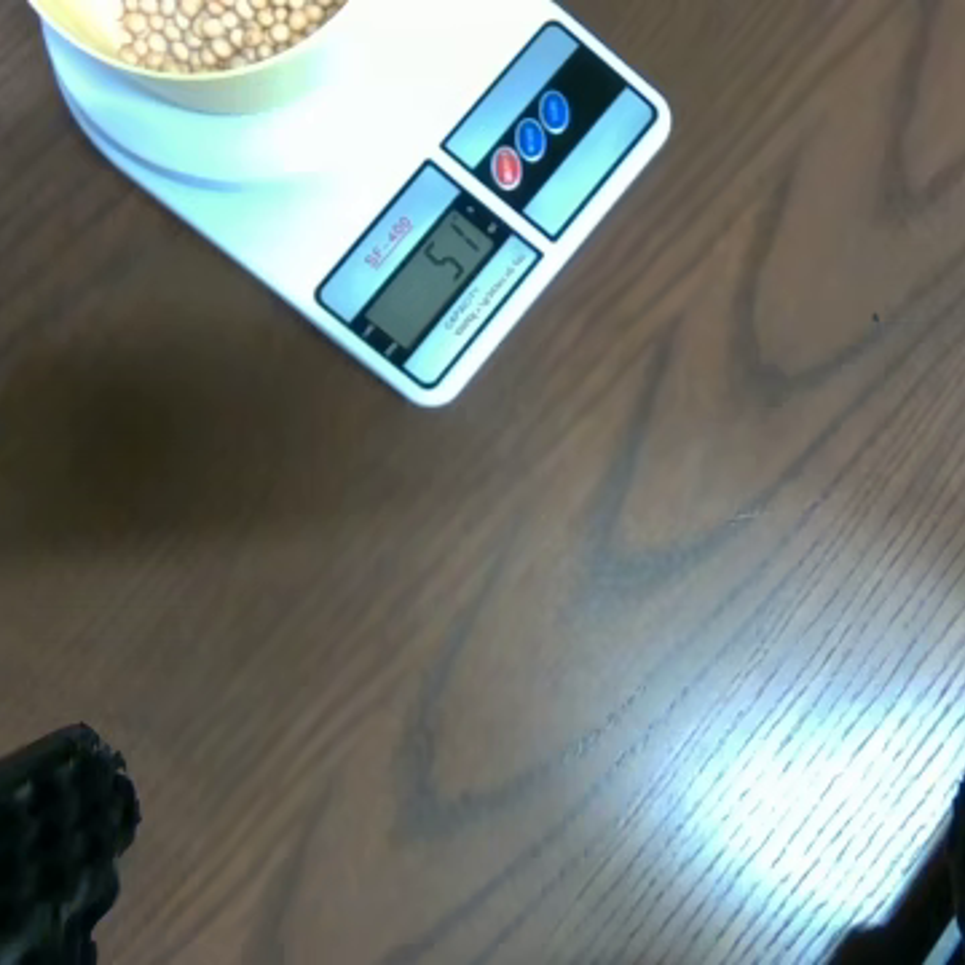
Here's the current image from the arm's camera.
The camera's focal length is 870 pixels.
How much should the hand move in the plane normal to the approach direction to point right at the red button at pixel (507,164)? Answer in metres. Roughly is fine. left 0.02 m, up 0.04 m
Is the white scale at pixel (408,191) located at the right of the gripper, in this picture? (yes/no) no
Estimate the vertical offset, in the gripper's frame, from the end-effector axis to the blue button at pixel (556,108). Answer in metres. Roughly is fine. up 0.05 m
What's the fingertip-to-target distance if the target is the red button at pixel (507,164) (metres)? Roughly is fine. 0.28 m
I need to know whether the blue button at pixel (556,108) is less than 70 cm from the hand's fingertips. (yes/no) yes
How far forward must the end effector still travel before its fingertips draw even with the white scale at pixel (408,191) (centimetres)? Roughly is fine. 26 cm
